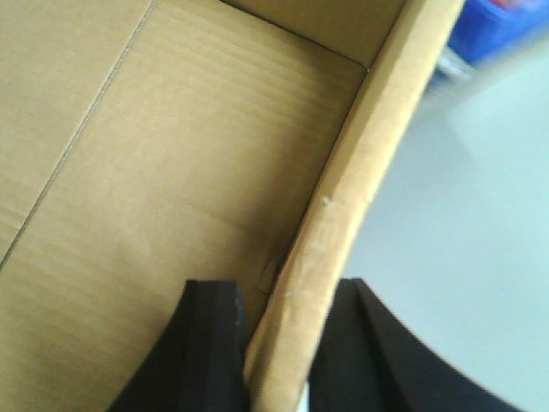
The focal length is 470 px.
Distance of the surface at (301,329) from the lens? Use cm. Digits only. 8.7
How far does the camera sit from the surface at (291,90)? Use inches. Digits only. 11.3
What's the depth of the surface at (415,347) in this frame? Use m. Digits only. 0.081
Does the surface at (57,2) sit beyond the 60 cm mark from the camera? No
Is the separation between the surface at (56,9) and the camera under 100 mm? No
